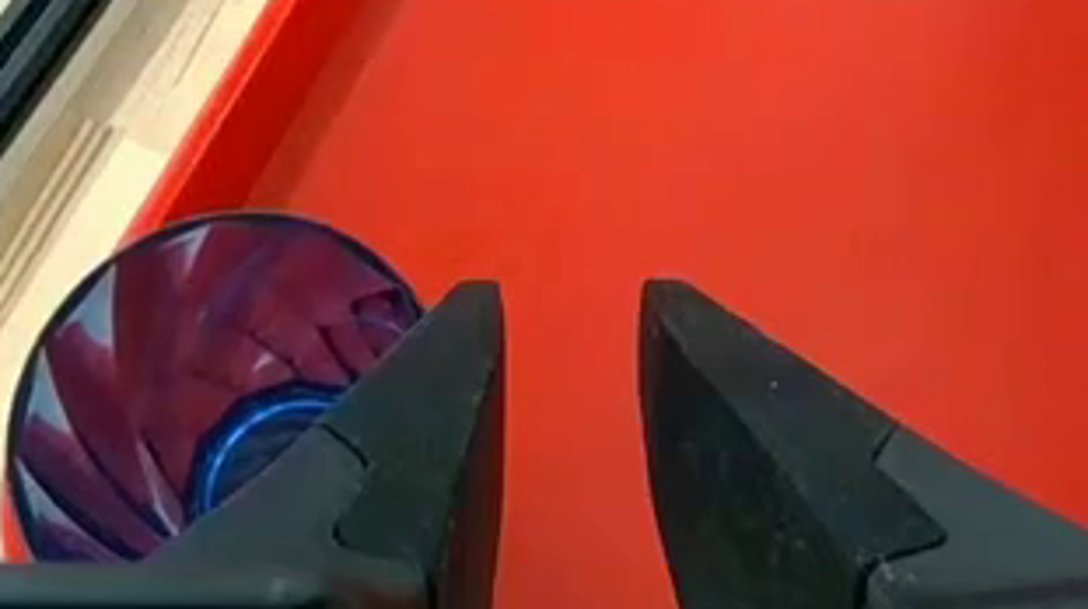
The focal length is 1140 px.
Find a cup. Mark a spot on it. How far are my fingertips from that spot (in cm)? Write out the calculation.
Where the fingertips would meet: pixel (586, 338), depth: about 11.0 cm
Cup: pixel (211, 379), depth: about 25.7 cm
Ahead = object depth - fingertip depth = 25.7 - 11.0 = 14.7 cm
Right of the fingertips: about -7.1 cm
Down from the fingertips: about 3.5 cm
Total distance = sqrt(ahead^2 + right^2 + down^2) = sqrt(14.7^2 + (-7.1)^2 + 3.5^2) = 16.7 cm
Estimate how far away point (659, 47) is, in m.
0.399
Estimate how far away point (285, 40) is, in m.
0.378
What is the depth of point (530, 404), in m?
0.344
